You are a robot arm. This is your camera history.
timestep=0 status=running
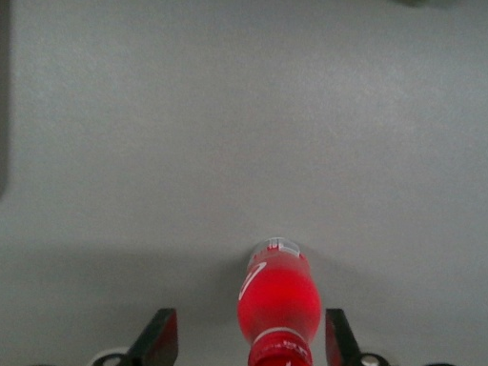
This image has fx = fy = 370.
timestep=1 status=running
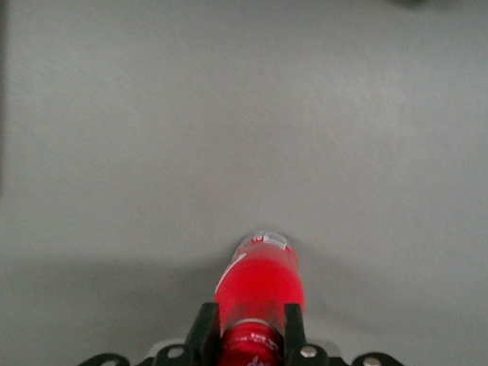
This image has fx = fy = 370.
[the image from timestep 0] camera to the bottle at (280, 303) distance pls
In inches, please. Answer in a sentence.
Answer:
The distance between the lens and the bottle at (280, 303) is 7.2 inches.
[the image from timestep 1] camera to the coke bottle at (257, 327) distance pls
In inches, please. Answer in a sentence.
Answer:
The distance between the lens and the coke bottle at (257, 327) is 5.5 inches.
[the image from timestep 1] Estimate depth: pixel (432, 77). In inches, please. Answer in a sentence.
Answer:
The z-distance from the camera to pixel (432, 77) is 12.3 inches.
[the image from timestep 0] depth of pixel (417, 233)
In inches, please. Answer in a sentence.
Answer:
Looking through the camera, pixel (417, 233) is about 12.6 inches away.
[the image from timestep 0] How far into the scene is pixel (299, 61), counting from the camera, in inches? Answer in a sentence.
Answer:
The picture puts pixel (299, 61) at a depth of 12.7 inches.
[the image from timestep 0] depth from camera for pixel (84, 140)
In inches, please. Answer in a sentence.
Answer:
Looking through the camera, pixel (84, 140) is about 13.2 inches away.
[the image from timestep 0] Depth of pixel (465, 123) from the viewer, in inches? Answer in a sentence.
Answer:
The picture puts pixel (465, 123) at a depth of 12.4 inches.
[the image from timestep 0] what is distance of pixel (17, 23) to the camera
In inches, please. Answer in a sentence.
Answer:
From where the picture was taken, pixel (17, 23) is about 13.3 inches away.
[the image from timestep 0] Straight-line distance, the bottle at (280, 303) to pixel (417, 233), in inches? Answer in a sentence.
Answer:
In the real scene, the bottle at (280, 303) and pixel (417, 233) are separated by 7.7 inches, point to point.
